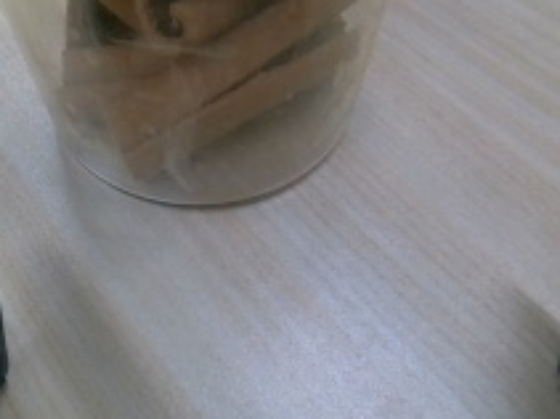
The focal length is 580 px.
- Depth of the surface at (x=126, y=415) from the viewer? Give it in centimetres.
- 9.0 cm.
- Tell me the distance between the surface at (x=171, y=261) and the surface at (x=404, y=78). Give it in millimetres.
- 65 mm.
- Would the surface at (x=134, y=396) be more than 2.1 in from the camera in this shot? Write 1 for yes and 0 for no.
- 1
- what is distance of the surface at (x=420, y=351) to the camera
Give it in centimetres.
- 9.9 cm.
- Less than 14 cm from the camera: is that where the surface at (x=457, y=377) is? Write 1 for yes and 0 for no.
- 1
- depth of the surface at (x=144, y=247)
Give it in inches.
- 4.1 in.
